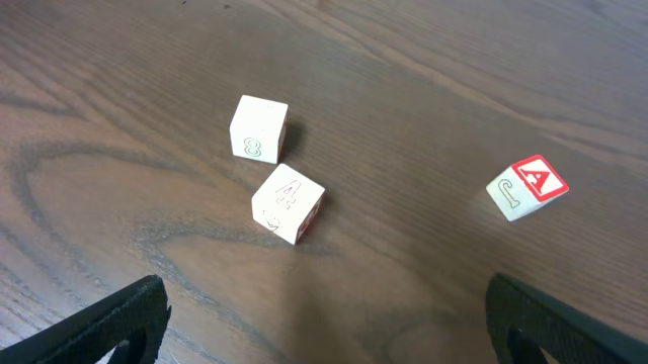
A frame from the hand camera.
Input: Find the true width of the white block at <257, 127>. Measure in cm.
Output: 3.2 centimetres
